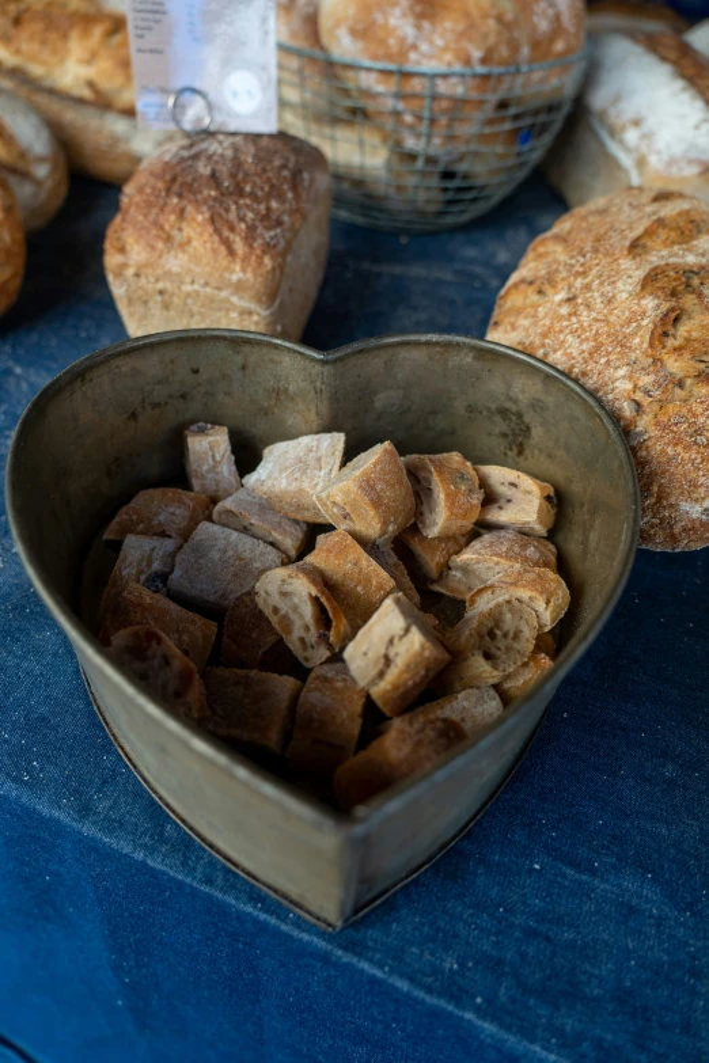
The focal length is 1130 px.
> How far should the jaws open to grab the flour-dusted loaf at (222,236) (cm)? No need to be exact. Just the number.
12
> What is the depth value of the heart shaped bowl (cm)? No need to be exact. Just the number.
49
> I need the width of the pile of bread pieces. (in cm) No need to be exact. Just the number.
17
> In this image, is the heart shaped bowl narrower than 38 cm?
yes
